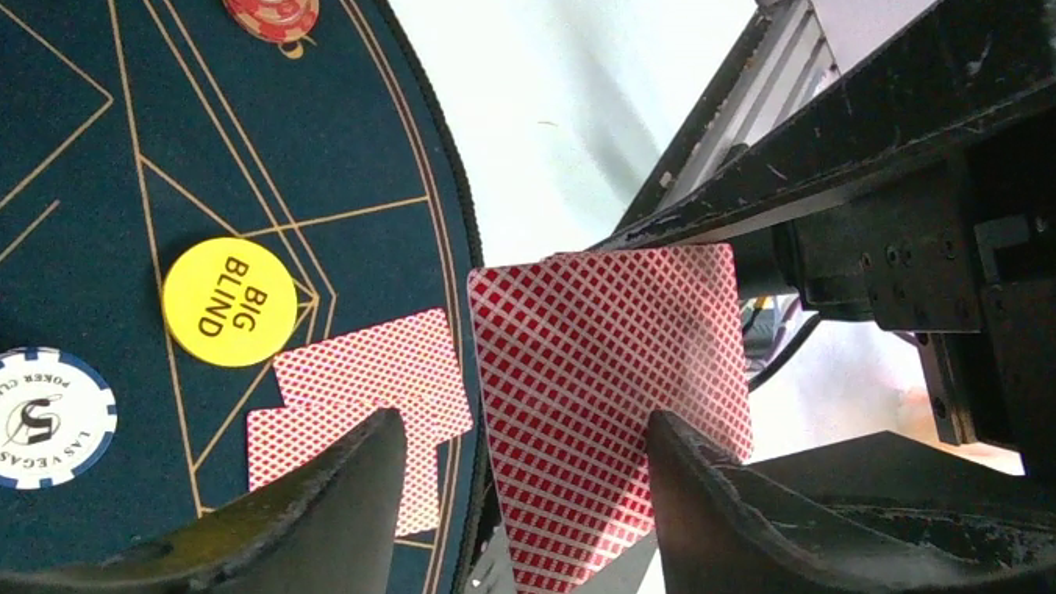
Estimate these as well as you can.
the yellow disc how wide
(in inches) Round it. 2
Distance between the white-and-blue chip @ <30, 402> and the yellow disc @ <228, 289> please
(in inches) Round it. 3
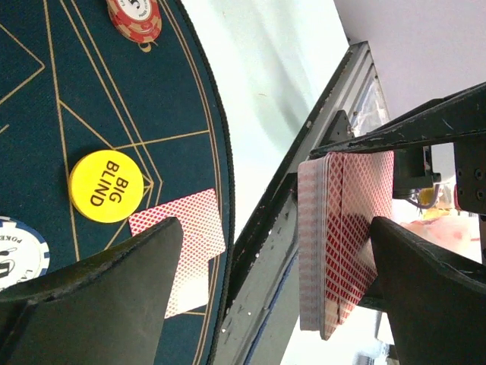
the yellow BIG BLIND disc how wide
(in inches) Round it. 2
